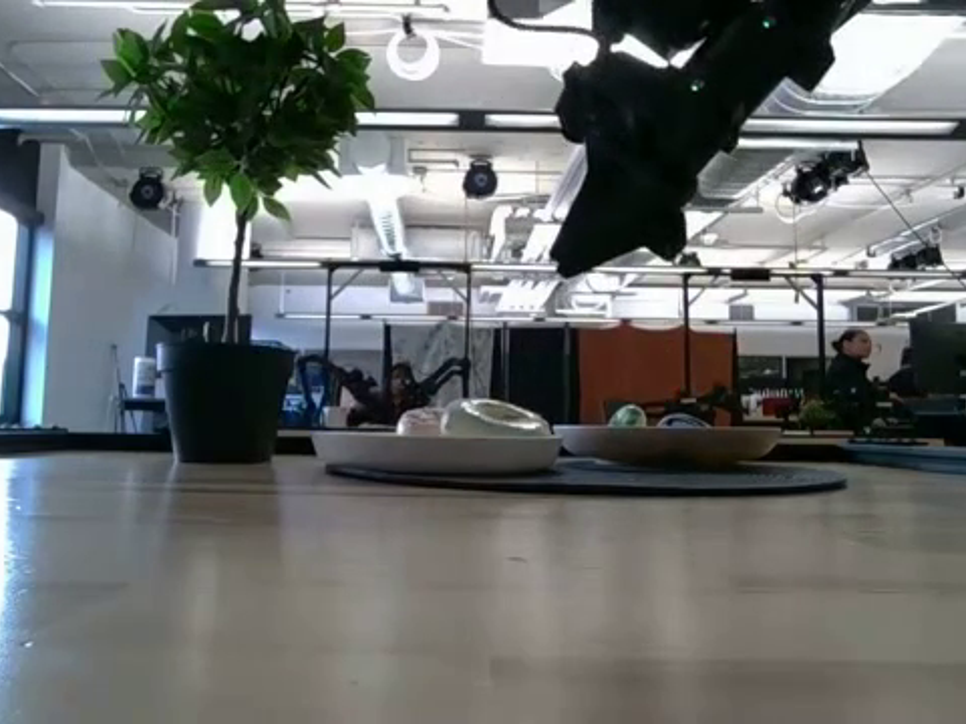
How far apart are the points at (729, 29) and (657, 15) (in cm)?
4.7
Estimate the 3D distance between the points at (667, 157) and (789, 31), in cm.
11.6
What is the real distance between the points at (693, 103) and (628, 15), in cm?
8.5
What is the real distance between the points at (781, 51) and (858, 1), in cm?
7.8
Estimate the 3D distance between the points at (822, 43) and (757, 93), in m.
0.05
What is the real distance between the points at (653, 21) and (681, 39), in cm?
2.3
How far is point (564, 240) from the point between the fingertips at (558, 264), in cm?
2.1
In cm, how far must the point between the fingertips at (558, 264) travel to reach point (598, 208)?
4.6
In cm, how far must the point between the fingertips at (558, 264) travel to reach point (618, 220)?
5.0
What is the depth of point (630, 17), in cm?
44.2
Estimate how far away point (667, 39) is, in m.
0.44
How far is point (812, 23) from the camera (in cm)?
43.4
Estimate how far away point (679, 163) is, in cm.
41.6
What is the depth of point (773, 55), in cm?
41.0
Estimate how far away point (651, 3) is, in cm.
42.9
